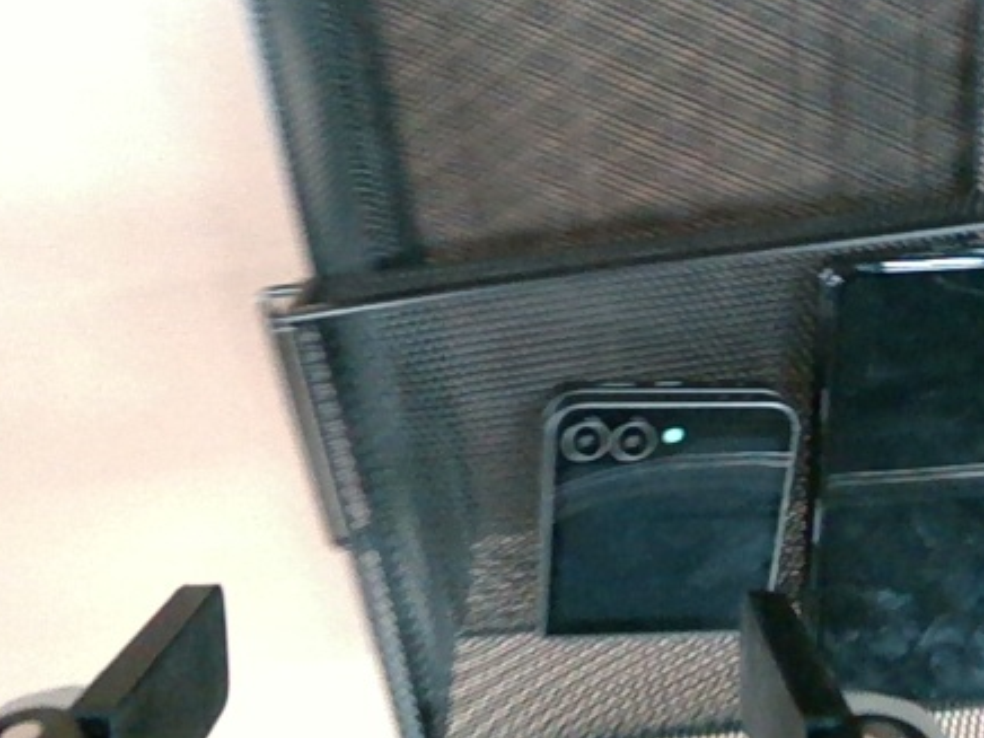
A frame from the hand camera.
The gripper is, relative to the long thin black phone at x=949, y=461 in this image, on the left.
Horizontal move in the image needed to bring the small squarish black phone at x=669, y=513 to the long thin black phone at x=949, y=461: right.
